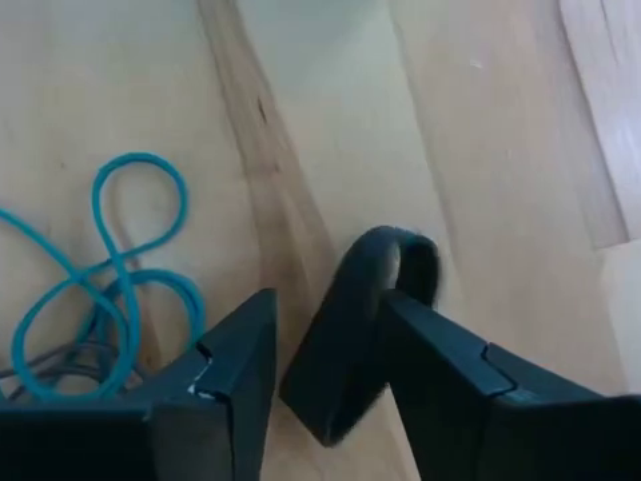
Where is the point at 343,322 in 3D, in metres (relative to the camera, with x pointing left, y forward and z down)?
(-0.006, 0.107, 0.020)

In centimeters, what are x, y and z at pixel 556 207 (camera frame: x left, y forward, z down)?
(-7.1, 13.5, -1.0)

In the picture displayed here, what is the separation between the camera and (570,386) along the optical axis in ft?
0.212

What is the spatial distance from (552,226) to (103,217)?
13.0 centimetres

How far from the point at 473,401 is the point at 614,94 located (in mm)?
123

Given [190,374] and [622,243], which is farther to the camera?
[622,243]

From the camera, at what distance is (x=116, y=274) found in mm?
115

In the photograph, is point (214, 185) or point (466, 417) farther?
point (214, 185)

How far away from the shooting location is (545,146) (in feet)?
0.444

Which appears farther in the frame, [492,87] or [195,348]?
[492,87]

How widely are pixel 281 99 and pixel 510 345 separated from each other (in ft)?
0.322

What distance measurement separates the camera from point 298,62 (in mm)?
126

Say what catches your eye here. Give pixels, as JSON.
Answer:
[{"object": "dark band", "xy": [359, 328]}]

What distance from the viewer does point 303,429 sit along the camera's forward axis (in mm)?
120

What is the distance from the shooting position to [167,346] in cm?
11.6

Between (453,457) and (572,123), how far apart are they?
0.111 meters

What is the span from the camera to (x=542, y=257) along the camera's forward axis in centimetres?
13.3

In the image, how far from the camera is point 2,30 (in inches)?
4.50
